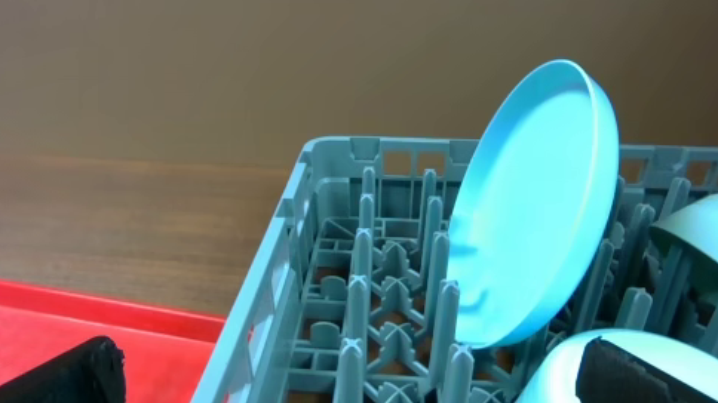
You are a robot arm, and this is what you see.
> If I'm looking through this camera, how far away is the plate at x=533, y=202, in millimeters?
327 millimeters
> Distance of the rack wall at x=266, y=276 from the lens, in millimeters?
277 millimeters
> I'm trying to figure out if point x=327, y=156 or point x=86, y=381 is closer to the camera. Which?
point x=86, y=381
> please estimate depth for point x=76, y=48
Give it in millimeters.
608 millimeters
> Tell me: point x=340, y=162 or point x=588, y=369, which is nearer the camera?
point x=588, y=369
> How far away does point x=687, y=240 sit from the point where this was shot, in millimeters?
290 millimeters
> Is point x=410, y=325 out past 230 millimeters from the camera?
yes
